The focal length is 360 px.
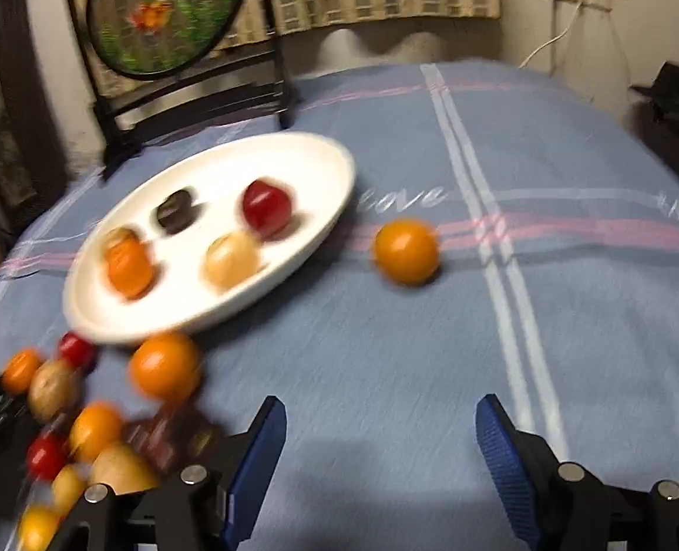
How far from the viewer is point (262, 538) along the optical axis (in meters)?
0.118

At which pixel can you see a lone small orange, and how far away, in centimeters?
[407, 251], 19.2 centimeters

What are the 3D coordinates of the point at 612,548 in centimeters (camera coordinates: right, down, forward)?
(10.2, 10.3, 7.7)

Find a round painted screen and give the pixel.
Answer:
[168,8]

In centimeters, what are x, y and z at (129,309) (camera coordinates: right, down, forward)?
(-16.0, 2.2, 24.0)

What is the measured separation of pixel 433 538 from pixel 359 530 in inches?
1.16

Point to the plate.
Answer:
(329,160)

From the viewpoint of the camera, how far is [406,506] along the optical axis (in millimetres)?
119

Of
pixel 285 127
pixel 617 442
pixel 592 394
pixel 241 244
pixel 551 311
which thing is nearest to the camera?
pixel 617 442

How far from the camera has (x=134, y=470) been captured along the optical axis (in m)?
0.120

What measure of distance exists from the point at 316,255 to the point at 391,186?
9.2 cm

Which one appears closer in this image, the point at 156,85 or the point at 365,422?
the point at 365,422

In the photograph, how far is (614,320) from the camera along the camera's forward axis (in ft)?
0.496

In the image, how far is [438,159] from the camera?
29.9cm

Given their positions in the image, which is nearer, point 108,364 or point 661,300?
point 661,300

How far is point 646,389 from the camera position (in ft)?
0.393

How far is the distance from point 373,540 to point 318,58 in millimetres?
1207

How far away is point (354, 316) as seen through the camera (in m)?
0.197

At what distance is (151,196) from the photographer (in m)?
0.339

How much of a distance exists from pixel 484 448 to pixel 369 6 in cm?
108.7
